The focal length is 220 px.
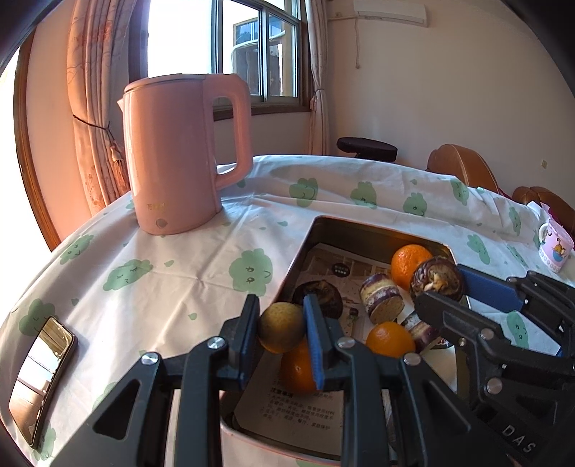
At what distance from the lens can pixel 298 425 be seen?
10.2 centimetres

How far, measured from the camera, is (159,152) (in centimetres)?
22.3

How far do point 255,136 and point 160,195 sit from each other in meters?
1.379

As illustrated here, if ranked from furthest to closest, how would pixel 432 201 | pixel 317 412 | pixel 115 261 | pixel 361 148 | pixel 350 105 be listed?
pixel 350 105 > pixel 361 148 > pixel 432 201 > pixel 115 261 > pixel 317 412

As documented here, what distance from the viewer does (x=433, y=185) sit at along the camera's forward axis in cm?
31.3

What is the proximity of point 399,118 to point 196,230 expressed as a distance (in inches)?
96.13

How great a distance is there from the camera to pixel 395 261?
7.40 inches

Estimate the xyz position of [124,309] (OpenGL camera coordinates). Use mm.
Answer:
(-154, -62, -170)

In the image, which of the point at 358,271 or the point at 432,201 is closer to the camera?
the point at 358,271

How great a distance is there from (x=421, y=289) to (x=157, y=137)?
0.297 metres

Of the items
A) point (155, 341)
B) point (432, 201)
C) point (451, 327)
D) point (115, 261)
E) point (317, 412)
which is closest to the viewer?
point (451, 327)

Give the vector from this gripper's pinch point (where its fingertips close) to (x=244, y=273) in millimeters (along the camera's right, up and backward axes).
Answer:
(-36, 7, -84)

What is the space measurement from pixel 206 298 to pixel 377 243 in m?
0.176

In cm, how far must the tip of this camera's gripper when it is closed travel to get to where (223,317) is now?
6.7

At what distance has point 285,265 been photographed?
0.740 feet

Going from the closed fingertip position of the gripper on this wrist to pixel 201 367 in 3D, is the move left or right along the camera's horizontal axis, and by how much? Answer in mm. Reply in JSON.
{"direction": "left", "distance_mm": 27}

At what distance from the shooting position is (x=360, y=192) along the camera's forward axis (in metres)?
0.327

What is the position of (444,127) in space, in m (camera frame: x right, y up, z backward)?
(1.705, 1.243, -1.576)

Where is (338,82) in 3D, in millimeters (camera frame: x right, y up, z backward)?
(637, 1820, -1881)

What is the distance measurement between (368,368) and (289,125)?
2016 millimetres

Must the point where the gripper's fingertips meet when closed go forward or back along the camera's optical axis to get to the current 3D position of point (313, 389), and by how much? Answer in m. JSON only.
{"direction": "back", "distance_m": 0.024}

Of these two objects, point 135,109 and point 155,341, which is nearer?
point 155,341

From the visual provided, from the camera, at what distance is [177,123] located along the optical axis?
0.214 meters

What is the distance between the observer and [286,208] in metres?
0.312

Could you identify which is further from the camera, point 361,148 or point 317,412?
point 361,148

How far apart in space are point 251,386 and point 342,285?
123mm

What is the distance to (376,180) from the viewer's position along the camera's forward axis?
0.325 metres
